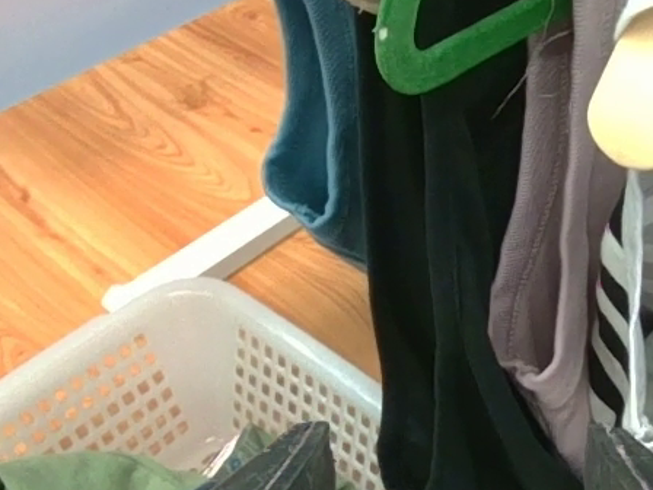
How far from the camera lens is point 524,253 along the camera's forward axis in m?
0.326

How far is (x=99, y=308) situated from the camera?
693 mm

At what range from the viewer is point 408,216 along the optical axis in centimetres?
31.9

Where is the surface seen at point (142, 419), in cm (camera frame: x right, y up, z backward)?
(-10.5, -10.2, -55.9)

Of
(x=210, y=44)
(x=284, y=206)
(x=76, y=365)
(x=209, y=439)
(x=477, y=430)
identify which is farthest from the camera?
(x=210, y=44)

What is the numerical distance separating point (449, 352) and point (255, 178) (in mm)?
467

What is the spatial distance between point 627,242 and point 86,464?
29.3 cm

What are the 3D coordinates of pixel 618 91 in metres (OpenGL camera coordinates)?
(0.068, 0.036, -0.214)

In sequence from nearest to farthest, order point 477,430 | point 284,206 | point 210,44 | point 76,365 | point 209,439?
point 477,430
point 284,206
point 76,365
point 209,439
point 210,44

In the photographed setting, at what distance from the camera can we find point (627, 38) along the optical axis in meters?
0.211

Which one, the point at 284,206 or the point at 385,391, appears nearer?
the point at 385,391

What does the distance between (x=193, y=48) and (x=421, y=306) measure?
64.0cm

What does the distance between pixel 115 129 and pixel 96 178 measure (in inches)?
2.60

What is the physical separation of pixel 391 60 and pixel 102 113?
0.642 meters

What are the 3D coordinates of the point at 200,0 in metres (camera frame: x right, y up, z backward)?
(-0.125, 0.250, -1.028)

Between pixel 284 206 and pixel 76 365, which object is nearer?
pixel 284 206

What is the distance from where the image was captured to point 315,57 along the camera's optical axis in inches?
15.24

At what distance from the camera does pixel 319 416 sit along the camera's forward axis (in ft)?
1.694

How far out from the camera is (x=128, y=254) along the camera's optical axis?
28.78 inches

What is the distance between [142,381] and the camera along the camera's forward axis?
1.809 feet

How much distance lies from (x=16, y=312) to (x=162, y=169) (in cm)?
17.3

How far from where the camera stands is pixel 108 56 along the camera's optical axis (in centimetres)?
98.8
